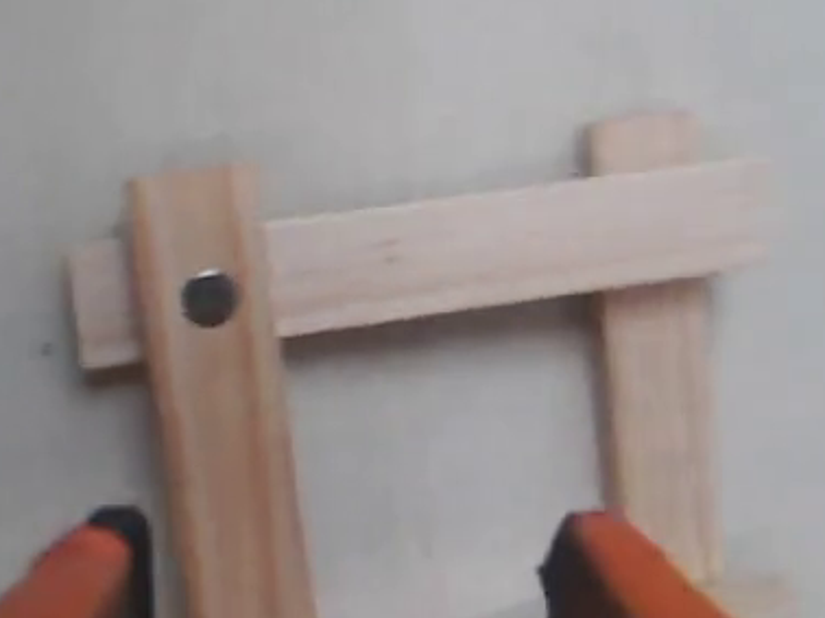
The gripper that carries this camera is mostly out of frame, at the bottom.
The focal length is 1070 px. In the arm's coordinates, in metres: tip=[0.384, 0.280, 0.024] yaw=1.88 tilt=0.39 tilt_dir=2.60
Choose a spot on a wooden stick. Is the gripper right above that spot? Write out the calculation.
Wooden stick: at (217, 357)
Spot straight below the gripper: (289, 503)
Gap right in the picture ≈ -0.010 m
Gap up in the picture ≈ 0.021 m
Picture right, in the arm's axes = (cos(yaw), sin(yaw)) = (cos(1.88), sin(1.88)) = (-0.304, 0.953)
Picture up, in the arm's axes = (-sin(yaw), cos(yaw)) = (-0.953, -0.304)
Move = gap right * picture right + gap up * picture up = -0.010 * (-0.304, 0.953) + 0.021 * (-0.953, -0.304) = (-0.017, -0.016) m
Target = tip + move = (0.384, 0.280) + (-0.017, -0.016) = (0.367, 0.264) m
Distance to move = sqrt((-0.017)^2 + (-0.016)^2) = 0.023 m
Lined up (within 0.02 m)? 0.023 >= 0.02, so no
